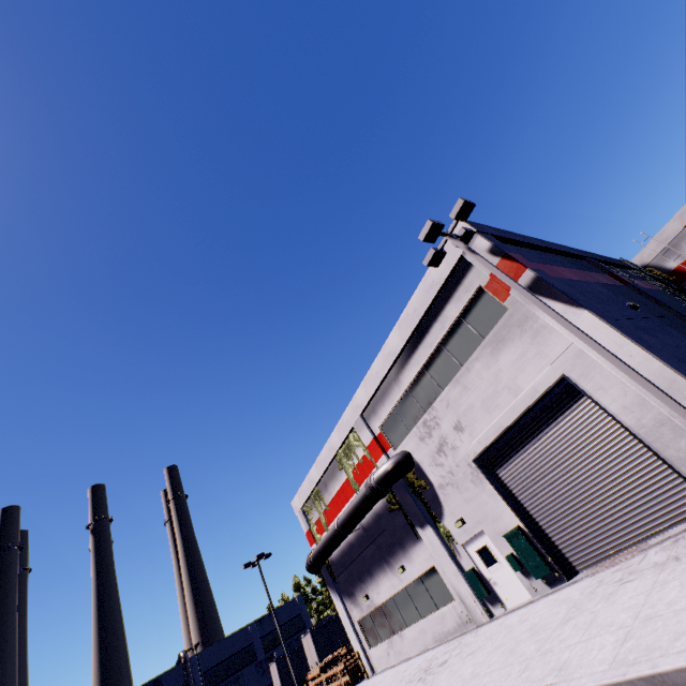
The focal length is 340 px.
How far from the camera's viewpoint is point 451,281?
13961 mm

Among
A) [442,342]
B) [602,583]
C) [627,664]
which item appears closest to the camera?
[627,664]

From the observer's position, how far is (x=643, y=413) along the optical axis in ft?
30.8

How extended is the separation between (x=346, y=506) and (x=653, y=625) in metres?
17.0

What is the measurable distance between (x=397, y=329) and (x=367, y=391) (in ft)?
13.2

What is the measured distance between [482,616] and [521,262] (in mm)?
13463

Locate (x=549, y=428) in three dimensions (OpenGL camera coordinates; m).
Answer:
(6.99, -2.89, -11.62)

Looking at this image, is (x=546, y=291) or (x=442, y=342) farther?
(x=442, y=342)

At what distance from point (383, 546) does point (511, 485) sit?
8.93 m

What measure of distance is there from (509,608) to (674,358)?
10551 mm

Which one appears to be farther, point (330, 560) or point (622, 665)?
point (330, 560)

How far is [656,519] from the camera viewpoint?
9.53 m

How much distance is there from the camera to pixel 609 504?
10.4 meters

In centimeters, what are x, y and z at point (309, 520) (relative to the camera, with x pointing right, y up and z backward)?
(-243, -1277, -2469)

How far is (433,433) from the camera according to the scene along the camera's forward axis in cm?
1520

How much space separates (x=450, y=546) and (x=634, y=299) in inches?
546

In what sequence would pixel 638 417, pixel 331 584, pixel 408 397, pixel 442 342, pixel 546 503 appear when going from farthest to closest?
1. pixel 331 584
2. pixel 408 397
3. pixel 442 342
4. pixel 546 503
5. pixel 638 417

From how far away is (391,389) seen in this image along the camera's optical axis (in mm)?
17125

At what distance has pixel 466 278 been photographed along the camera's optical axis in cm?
1341

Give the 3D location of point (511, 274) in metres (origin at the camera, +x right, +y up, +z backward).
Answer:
(5.81, 2.34, -11.80)

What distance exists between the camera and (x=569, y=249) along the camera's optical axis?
61.7 ft

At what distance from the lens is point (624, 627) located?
599 cm

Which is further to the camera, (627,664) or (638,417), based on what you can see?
(638,417)
